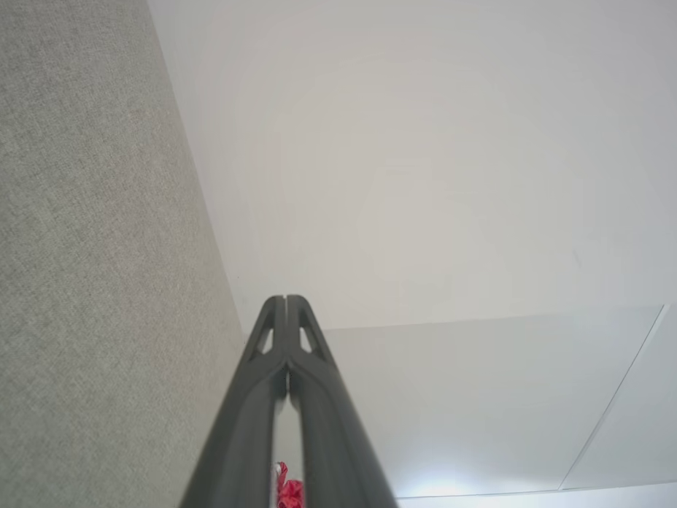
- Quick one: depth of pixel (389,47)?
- Approx. 45.1 centimeters.
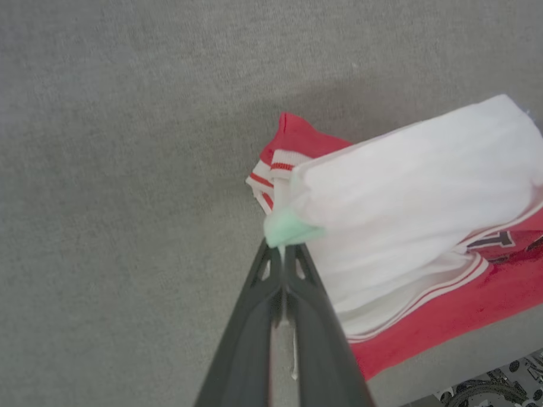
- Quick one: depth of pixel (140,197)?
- Approx. 18.8 centimeters.
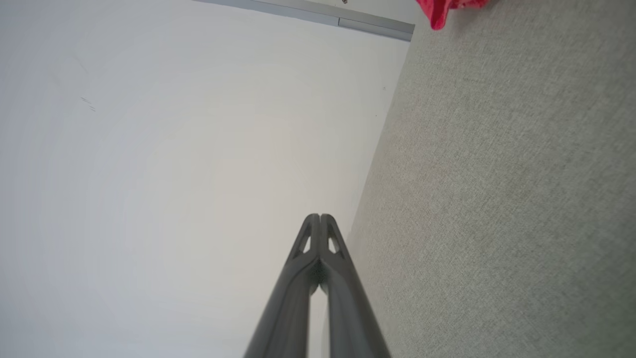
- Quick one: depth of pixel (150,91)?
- Approx. 55.0 centimeters.
